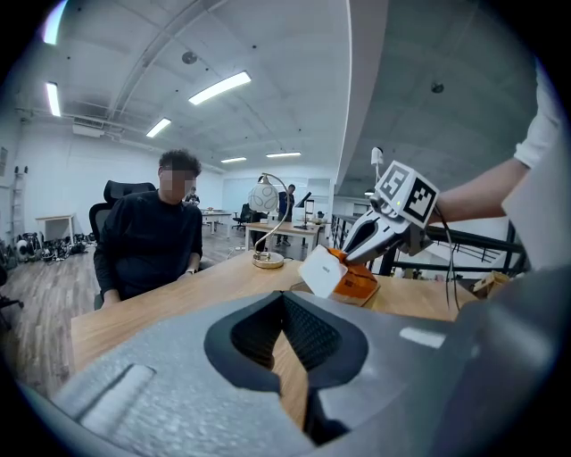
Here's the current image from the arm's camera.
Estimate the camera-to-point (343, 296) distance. 0.7 feet.
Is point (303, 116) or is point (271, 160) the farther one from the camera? Point (271, 160).
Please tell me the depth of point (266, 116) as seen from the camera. 10.7 feet.
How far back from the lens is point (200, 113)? 9.3 feet.
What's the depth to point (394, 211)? 0.6 feet.
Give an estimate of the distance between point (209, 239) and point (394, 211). 13.5 feet.
